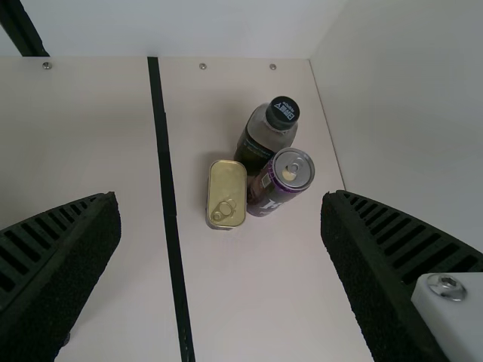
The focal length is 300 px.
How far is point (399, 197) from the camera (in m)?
0.43
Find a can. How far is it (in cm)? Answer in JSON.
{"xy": [287, 175], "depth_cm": 35.2}
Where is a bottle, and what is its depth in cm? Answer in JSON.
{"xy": [269, 132], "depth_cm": 38.1}
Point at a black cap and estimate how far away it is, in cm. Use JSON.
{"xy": [282, 113], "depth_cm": 35.9}
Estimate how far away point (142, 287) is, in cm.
41.1
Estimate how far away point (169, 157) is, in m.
0.48
